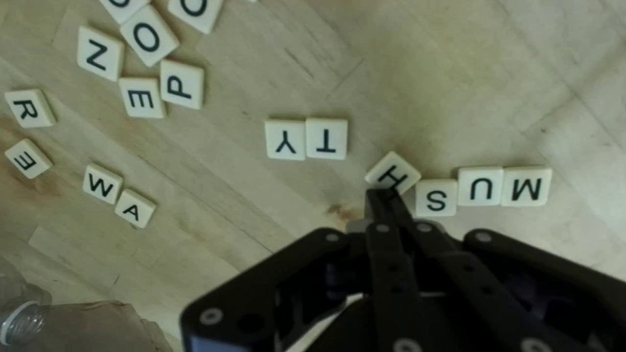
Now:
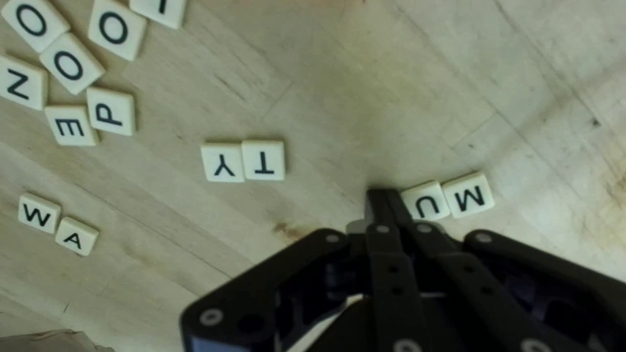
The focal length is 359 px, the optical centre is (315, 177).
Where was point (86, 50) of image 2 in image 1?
[165, 22]
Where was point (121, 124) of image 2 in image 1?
[190, 97]
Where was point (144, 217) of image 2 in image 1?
[201, 192]
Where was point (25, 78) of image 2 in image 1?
[104, 49]
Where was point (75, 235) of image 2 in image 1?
[134, 207]
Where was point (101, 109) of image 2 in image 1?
[173, 82]
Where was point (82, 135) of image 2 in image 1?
[151, 107]
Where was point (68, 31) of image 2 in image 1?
[149, 3]
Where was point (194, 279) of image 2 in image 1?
[243, 257]
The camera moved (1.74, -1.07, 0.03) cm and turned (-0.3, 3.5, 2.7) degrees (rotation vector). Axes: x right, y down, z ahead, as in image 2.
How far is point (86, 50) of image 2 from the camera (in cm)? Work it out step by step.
Same point in image 1: (165, 22)
Lens distortion: small
Corrected for the turn = (165, 22) rotated by (0.3, -3.5, -2.7) degrees = (131, 23)
Parallax in x = 131 - 86 = 45 px
Pixels from centre = 131 - 315 = -184 px
Depth = (focal length × move right - pixels from centre × move ahead) / parallax = (359 × 1.74 - (-184) × 0.03) / 45 = (624.66 - (-5.52)) / 45 = 630.18 / 45 = 14.0 cm
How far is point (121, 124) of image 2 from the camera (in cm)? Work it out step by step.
Same point in image 1: (190, 97)
Lens distortion: small
Corrected for the turn = (190, 97) rotated by (0.3, -3.5, -2.7) degrees = (161, 100)
Parallax in x = 161 - 121 = 40 px
Pixels from centre = 161 - 315 = -154 px
Depth = (focal length × move right - pixels from centre × move ahead) / parallax = (359 × 1.74 - (-154) × 0.03) / 40 = (624.66 - (-4.62)) / 40 = 629.28 / 40 = 15.7 cm
